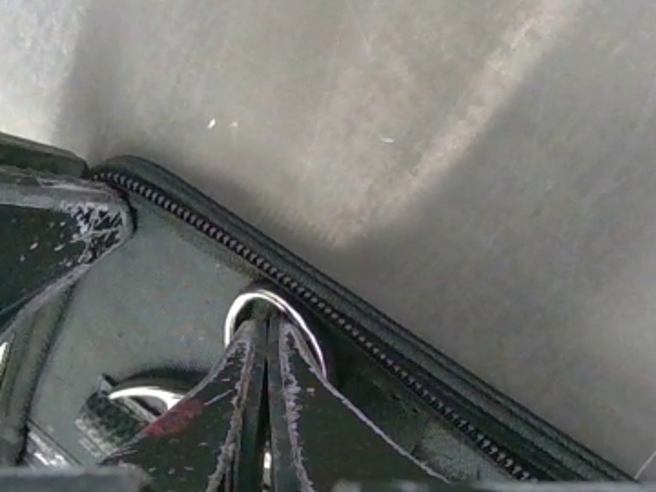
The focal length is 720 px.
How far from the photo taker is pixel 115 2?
0.15m

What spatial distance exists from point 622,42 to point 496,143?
25 millimetres

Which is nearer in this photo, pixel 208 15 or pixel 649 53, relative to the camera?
pixel 649 53

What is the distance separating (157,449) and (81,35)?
10.8 centimetres

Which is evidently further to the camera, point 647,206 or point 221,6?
point 221,6

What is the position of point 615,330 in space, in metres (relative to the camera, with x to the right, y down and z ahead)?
(0.050, 0.015, 0.128)

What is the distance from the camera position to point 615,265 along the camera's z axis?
0.12 m

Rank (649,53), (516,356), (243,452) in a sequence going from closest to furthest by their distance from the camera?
1. (243,452)
2. (649,53)
3. (516,356)

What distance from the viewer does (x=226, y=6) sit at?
0.458 ft

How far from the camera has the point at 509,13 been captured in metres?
0.12

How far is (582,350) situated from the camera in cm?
13.2

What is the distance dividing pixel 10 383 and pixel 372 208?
125 mm

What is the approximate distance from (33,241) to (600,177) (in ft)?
0.34

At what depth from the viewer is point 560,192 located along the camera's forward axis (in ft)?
0.41

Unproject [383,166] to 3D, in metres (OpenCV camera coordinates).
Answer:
(0.010, -0.015, 0.136)

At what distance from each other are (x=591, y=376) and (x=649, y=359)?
0.034ft

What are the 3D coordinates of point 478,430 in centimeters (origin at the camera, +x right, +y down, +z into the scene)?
(2.9, 3.6, 13.9)

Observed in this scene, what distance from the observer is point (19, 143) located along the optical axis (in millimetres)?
148

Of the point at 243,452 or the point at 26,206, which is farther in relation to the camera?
the point at 26,206

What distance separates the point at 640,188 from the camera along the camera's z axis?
0.12 m

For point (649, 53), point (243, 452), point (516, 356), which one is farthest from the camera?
point (516, 356)

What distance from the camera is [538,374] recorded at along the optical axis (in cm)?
13.7

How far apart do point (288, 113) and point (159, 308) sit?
61 mm
